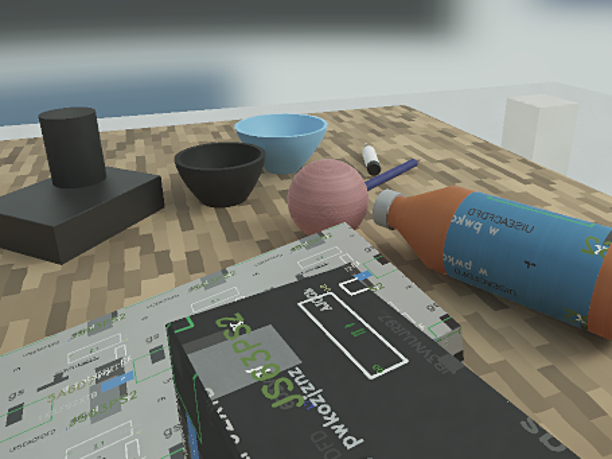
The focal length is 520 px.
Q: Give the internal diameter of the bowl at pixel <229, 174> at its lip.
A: approximately 3 inches
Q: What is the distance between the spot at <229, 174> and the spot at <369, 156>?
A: approximately 7 inches
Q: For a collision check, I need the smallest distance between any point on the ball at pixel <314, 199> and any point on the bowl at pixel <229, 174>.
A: approximately 2 inches
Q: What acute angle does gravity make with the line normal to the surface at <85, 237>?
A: approximately 90 degrees
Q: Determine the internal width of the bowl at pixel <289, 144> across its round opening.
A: approximately 4 inches
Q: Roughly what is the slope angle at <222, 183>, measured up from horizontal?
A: approximately 70 degrees
